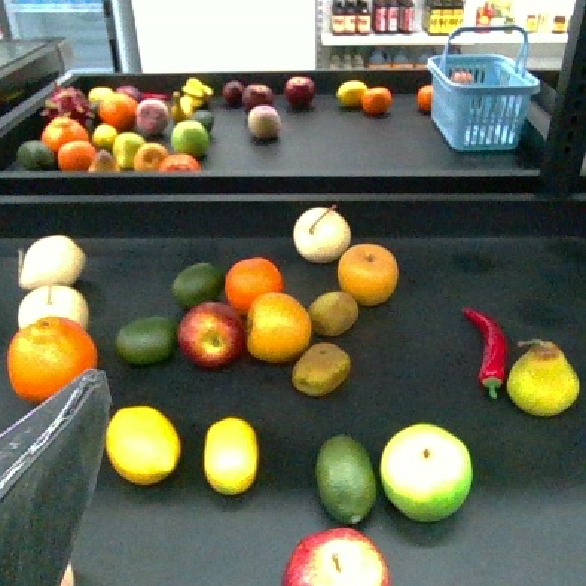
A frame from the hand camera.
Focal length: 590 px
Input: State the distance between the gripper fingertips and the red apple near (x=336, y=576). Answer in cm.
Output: 40.3 centimetres
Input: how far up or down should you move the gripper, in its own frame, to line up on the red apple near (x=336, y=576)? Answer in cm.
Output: down: 35.6 centimetres
